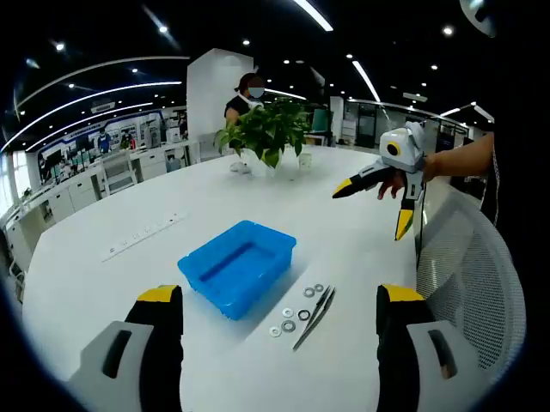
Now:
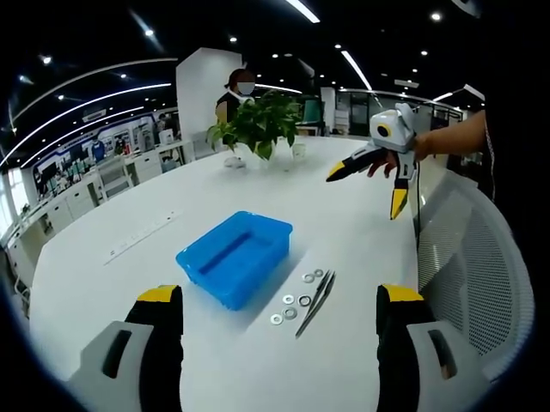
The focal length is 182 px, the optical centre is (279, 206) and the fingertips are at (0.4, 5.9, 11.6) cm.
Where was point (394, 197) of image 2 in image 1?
[399, 218]
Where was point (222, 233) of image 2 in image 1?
[225, 241]
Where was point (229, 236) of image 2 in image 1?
[231, 245]
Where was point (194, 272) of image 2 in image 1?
[195, 279]
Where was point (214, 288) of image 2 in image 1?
[214, 297]
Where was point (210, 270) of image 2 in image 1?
[210, 278]
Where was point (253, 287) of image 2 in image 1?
[254, 298]
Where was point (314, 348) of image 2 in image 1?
[312, 359]
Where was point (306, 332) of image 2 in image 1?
[304, 345]
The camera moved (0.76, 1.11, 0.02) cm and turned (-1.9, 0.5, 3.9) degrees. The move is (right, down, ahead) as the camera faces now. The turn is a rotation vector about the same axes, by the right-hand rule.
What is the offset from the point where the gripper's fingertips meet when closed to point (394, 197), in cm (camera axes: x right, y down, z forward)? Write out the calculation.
In image 1: (399, 218)
Lens distortion: too large to triangulate
Depth: about 26.3 cm
Right of the camera: about 19.3 cm
Down from the camera: about -1.4 cm
From the fingertips = (right, down, depth) - fingertips = (19.3, -1.4, 26.3) - (0.4, 5.9, 11.6) = (18.9, -7.3, 14.7) cm
If I closed now, would that point be between the fingertips? no
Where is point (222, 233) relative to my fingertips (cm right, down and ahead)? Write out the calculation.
In image 1: (225, 241)
Lens distortion: small
Without the rotation = (225, 241) rotated by (1.9, -0.5, -3.9) degrees = (226, 238)
Parallax in y = 238 - 233 = 5 px, too small to triangulate
Depth: about 32.0 cm
Right of the camera: about -10.5 cm
Down from the camera: about 4.9 cm
From the fingertips = (right, down, depth) - fingertips = (-10.5, 4.9, 32.0) - (0.4, 5.9, 11.6) = (-10.9, -1.0, 20.4) cm
If I closed now, would that point be between the fingertips? no
